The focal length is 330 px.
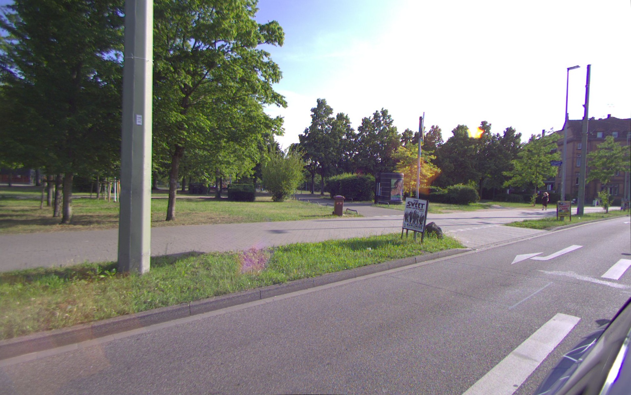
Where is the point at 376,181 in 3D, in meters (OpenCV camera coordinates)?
(5.81, -1.02, 29.20)

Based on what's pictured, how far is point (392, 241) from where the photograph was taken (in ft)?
27.3

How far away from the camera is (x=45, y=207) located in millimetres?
14156

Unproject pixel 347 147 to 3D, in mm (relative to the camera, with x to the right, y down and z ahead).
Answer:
(5411, -6603, 48921)

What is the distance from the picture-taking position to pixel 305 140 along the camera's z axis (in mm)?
48390

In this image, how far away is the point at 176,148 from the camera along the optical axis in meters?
11.2

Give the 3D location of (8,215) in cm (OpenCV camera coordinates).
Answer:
(-1045, 73, 1124)

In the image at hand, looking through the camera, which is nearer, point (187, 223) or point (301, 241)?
point (301, 241)

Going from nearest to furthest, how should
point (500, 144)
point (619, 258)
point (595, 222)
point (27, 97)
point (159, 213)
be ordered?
1. point (619, 258)
2. point (27, 97)
3. point (159, 213)
4. point (595, 222)
5. point (500, 144)

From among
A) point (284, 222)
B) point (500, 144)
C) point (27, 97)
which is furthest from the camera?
point (500, 144)

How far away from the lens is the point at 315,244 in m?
7.60

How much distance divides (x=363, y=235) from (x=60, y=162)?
28.1 ft

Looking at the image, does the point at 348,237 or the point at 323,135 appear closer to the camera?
the point at 348,237

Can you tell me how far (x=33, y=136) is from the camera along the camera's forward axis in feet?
29.5

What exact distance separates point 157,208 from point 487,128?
182ft

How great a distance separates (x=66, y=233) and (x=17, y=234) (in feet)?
2.97

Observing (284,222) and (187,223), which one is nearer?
(187,223)

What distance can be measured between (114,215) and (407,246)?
11.0 metres

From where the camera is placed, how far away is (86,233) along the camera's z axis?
781 centimetres

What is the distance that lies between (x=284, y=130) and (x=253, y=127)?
2126 mm

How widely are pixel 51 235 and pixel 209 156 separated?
5396 millimetres

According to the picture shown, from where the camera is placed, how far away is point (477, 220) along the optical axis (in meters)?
15.9

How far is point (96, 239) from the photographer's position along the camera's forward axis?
23.6ft
